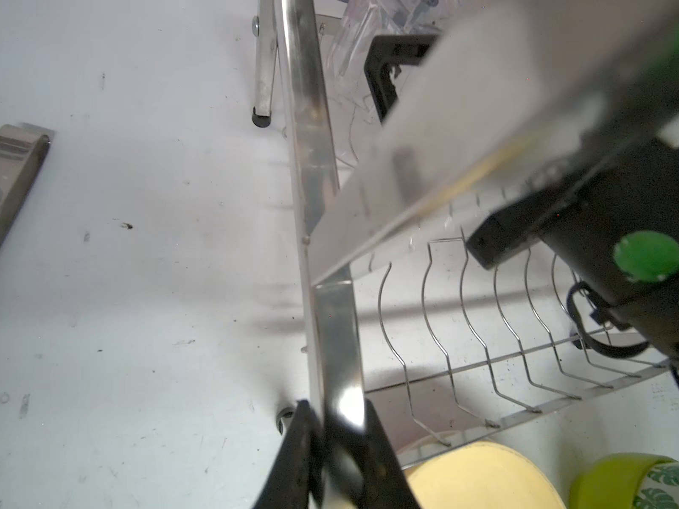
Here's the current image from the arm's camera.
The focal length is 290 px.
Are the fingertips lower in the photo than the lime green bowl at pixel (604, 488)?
No.
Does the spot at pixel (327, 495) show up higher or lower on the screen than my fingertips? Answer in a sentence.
In the shot, the spot at pixel (327, 495) appears lower than the fingertips.
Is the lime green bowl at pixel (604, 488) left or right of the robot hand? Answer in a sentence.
The side of the gripper that the lime green bowl at pixel (604, 488) is on is the right.
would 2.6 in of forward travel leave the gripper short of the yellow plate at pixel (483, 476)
No
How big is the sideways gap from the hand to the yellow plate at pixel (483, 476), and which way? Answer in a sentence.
Lining my fingers up with the yellow plate at pixel (483, 476) takes a sideways move of 10.8 cm to the right.
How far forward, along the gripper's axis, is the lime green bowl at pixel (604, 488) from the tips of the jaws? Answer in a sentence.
The axial distance from the jaws to the lime green bowl at pixel (604, 488) is 5.6 cm.
